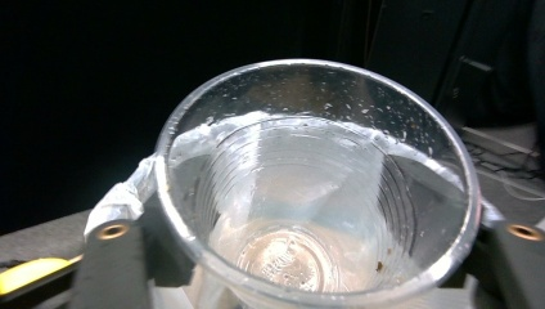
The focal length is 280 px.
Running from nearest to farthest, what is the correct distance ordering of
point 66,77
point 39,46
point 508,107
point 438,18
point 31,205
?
point 39,46 → point 66,77 → point 31,205 → point 438,18 → point 508,107

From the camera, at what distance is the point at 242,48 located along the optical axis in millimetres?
1123

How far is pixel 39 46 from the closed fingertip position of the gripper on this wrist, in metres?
0.942

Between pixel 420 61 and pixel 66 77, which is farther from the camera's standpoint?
pixel 420 61

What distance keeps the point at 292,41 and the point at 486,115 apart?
4.914 ft

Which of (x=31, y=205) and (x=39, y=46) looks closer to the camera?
(x=39, y=46)

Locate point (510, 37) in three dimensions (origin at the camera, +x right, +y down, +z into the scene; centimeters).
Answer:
(137.4, -66.8, 159.7)

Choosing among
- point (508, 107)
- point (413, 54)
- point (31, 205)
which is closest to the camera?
point (31, 205)

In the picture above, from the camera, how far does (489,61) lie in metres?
1.479

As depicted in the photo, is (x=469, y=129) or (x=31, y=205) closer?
(x=31, y=205)

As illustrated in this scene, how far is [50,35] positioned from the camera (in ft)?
2.446

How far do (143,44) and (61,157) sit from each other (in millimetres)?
458

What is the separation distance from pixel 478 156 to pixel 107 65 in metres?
2.166

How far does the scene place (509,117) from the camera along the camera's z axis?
5.858 ft

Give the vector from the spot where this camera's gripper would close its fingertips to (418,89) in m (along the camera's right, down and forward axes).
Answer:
(0.731, -0.333, 1.292)

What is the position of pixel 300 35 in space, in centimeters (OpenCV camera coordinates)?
(12.9, -54.4, 127.8)

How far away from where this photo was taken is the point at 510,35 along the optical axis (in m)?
1.594

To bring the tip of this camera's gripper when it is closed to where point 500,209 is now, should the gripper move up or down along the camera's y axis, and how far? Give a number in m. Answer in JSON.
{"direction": "down", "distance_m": 0.284}

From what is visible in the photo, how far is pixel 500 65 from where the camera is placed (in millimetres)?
1673

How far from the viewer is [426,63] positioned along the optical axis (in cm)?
133.5

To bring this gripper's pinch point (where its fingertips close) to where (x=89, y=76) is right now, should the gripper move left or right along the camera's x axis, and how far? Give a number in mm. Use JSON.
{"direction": "left", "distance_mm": 565}

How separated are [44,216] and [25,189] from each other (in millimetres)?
127

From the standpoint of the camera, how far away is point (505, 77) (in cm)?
168.2

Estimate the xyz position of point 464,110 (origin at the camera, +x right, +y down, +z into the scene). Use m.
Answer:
(1.072, -0.245, 1.542)

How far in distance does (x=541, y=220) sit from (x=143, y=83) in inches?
75.54

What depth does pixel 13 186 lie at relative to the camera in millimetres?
870

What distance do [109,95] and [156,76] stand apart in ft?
0.526
